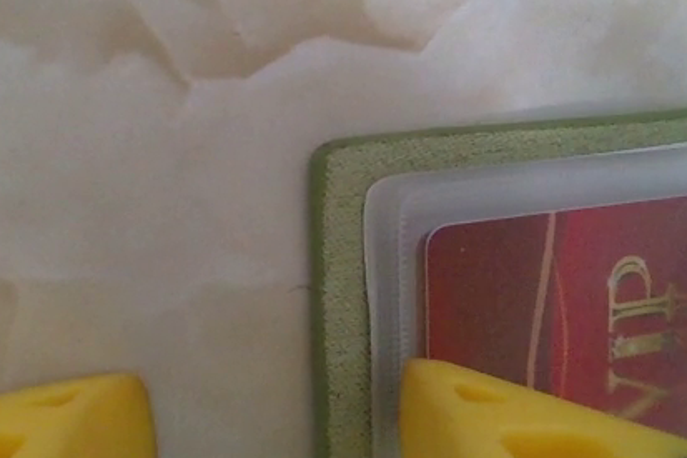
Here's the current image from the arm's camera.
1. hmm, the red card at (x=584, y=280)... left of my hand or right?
right
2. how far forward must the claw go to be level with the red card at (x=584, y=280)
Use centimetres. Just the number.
1.9
